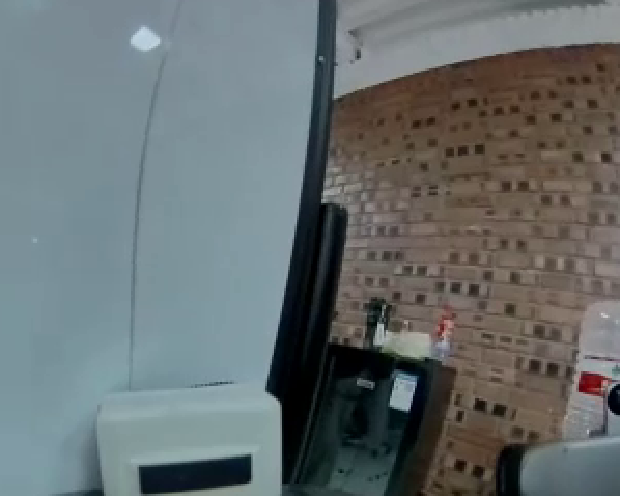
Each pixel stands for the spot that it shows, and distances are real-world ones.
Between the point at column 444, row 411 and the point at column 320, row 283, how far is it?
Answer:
The segment joining the point at column 320, row 283 and the point at column 444, row 411 has a length of 1.37 metres.
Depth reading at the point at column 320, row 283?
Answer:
As far as I can tell, the point at column 320, row 283 is 0.17 metres from the camera.
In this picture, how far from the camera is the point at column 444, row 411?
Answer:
The depth of the point at column 444, row 411 is 1.24 metres.
